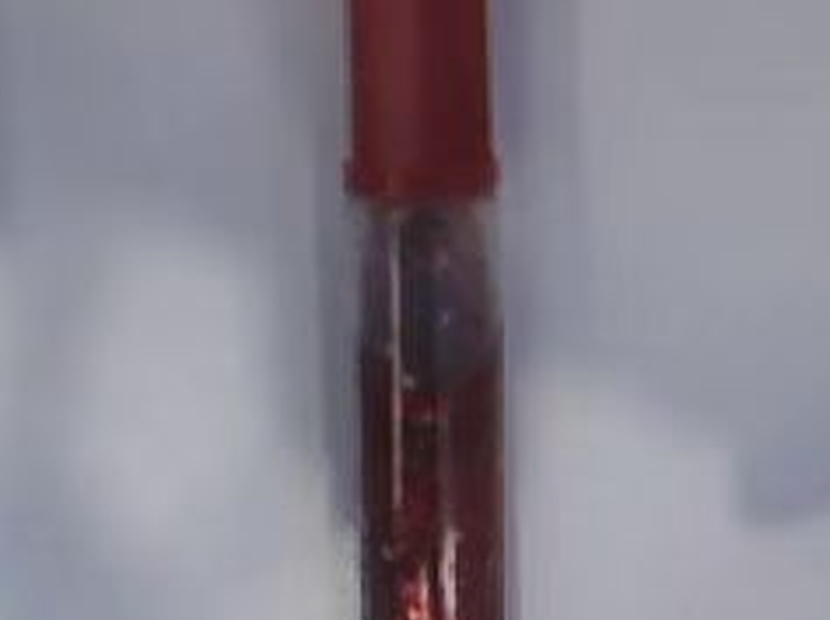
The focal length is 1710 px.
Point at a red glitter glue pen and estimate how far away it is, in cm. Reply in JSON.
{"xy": [422, 169], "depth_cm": 15.0}
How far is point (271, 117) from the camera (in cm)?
16.0
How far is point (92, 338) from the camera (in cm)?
16.7
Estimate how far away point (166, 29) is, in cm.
15.8
